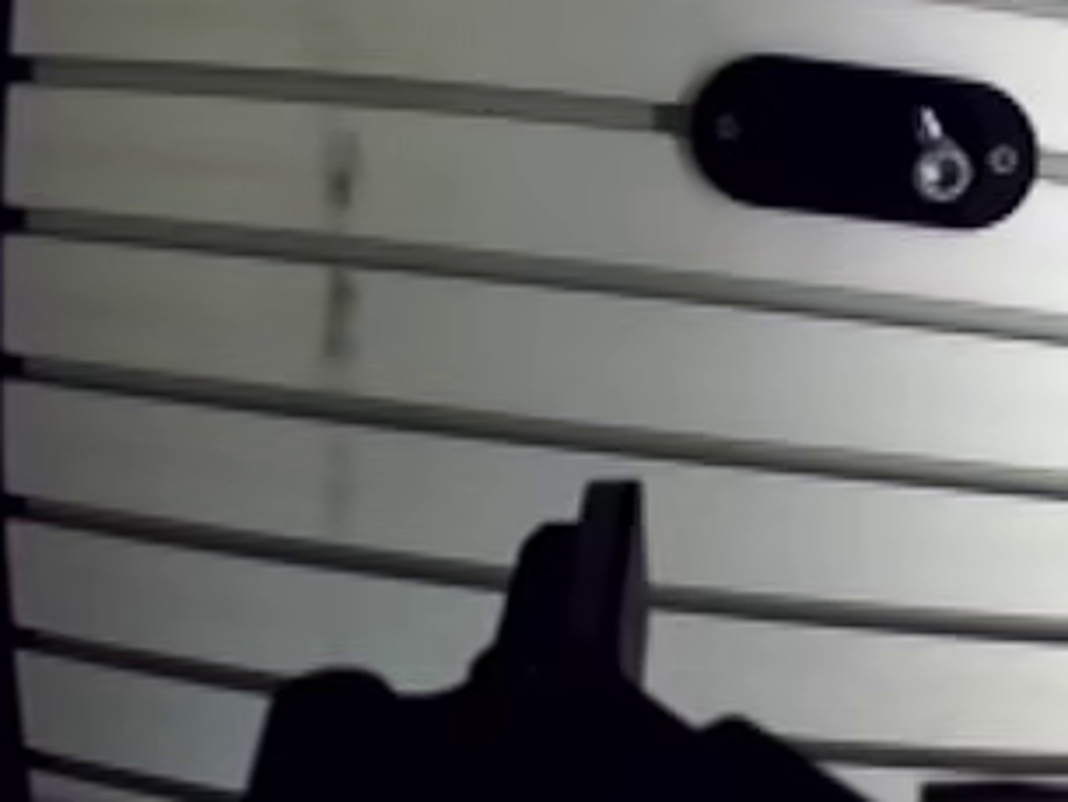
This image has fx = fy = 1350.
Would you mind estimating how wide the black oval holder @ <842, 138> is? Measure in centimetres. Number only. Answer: 4.4
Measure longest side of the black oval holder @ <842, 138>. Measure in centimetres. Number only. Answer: 10.3
